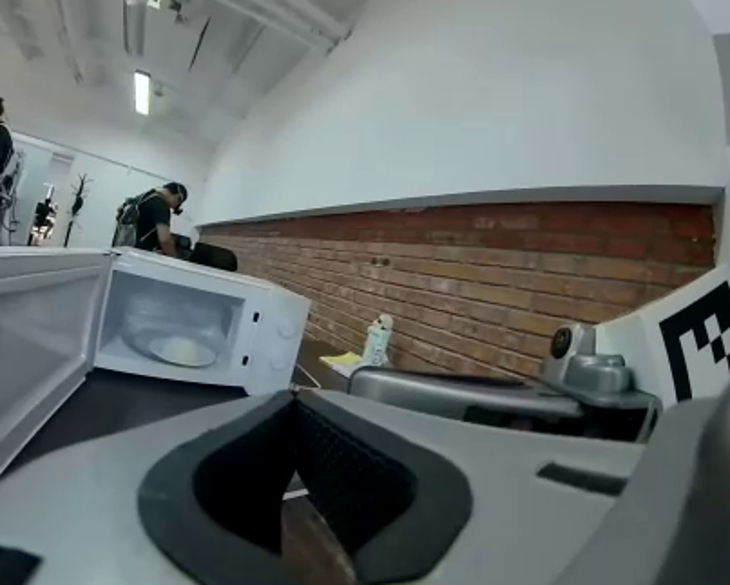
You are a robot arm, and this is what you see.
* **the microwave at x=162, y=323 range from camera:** 64.3 cm
